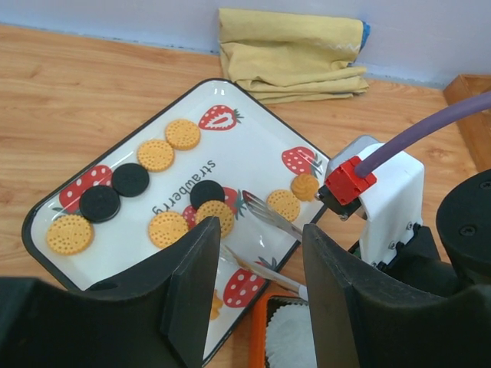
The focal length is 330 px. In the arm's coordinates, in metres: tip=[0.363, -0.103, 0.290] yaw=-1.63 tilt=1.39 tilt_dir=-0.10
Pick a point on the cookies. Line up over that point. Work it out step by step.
Cookies: at (169, 228)
Where the gripper would land: (212, 314)
Offset right in the picture: about -0.063 m
Offset up in the picture: about 0.093 m
Picture right, in the arm's axes = (cos(yaw), sin(yaw)) = (cos(-1.63), sin(-1.63)) = (-0.059, -0.998)
Picture up, in the arm's axes = (-sin(yaw), cos(yaw)) = (0.998, -0.059)
Move = offset right * picture right + offset up * picture up = -0.063 * (-0.059, -0.998) + 0.093 * (0.998, -0.059) = (0.097, 0.057) m
New position = tip + move = (0.363, -0.103) + (0.097, 0.057) = (0.460, -0.046) m
Length of the move = sqrt(0.097^2 + 0.057^2) = 0.113 m
Lined up to begin with (within 0.02 m)? 0.113 >= 0.02, so no
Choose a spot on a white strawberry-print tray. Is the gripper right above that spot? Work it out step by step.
White strawberry-print tray: at (252, 146)
Where the gripper would land: (212, 314)
Offset right in the picture: about 0.038 m
Offset up in the picture: about 0.234 m
Picture right, in the arm's axes = (cos(yaw), sin(yaw)) = (cos(-1.63), sin(-1.63)) = (-0.059, -0.998)
Picture up, in the arm's axes = (-sin(yaw), cos(yaw)) = (0.998, -0.059)
Move = offset right * picture right + offset up * picture up = 0.038 * (-0.059, -0.998) + 0.234 * (0.998, -0.059) = (0.231, -0.052) m
New position = tip + move = (0.363, -0.103) + (0.231, -0.052) = (0.594, -0.155) m
Length of the move = sqrt(0.231^2 + (-0.052)^2) = 0.237 m
Lined up (within 0.02 m)? 0.237 >= 0.02, so no
